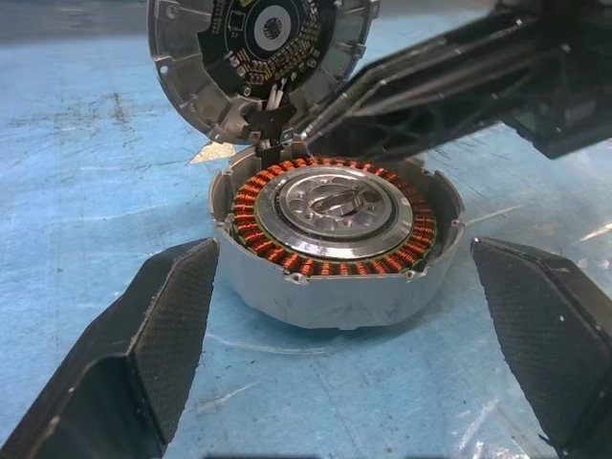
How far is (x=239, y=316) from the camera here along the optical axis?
0.14 meters

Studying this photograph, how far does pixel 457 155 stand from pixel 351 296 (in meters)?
0.17

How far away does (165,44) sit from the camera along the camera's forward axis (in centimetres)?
11.5

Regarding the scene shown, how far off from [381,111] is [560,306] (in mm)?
66

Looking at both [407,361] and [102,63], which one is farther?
[102,63]

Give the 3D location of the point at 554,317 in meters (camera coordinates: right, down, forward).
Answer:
(0.046, 0.016, 0.070)

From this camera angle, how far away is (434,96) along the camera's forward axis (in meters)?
0.10

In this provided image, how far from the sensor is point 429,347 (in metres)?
0.13

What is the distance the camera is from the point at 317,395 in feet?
0.38

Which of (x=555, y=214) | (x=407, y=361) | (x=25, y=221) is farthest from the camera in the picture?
(x=555, y=214)

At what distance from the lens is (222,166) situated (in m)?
0.21

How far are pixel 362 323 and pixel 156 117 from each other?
0.696 feet

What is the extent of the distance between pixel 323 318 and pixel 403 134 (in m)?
0.06

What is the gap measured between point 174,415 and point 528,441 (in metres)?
0.10

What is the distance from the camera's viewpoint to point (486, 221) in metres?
0.19

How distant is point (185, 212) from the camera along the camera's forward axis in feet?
0.59

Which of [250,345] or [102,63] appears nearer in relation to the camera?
[250,345]

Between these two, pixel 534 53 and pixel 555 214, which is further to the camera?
pixel 555 214

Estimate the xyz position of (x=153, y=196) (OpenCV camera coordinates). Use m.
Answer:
(-0.076, -0.017, 0.189)

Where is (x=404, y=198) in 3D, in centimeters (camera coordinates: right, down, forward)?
(3.9, -1.3, 15.0)

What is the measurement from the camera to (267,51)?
0.466 feet

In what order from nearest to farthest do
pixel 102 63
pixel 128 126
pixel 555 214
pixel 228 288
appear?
1. pixel 228 288
2. pixel 555 214
3. pixel 128 126
4. pixel 102 63

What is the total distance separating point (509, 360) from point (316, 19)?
0.13 metres
